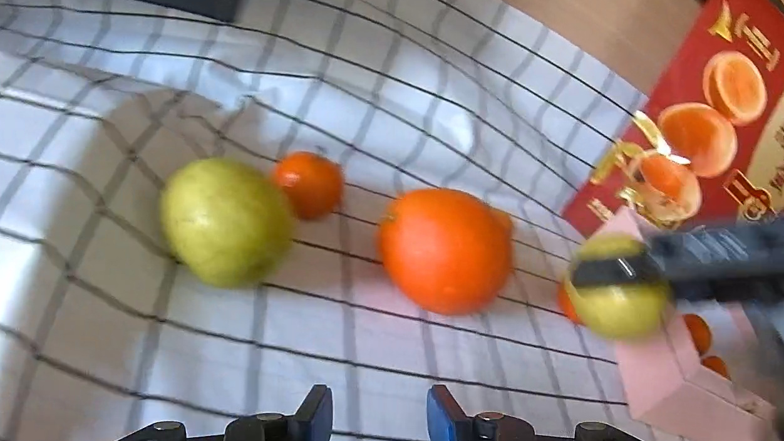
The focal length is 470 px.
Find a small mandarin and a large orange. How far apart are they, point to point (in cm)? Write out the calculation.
Small mandarin: at (309, 184), depth ≈ 27.1 cm
Large orange: at (445, 250), depth ≈ 24.5 cm
Difference in the image plane ≈ 8.6 cm
Depth difference = 27.1 − 24.5 = 2.6 cm
Straight-line distance = √(difference in the image plane² + depth difference²) = √(8.6² + 2.6²) = 9.0 cm
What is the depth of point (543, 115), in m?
0.448
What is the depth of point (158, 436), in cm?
8.4
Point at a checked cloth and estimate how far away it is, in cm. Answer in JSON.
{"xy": [63, 133], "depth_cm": 18.3}
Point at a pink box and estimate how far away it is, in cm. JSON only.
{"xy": [683, 389], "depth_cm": 27.0}
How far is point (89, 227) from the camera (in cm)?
18.2
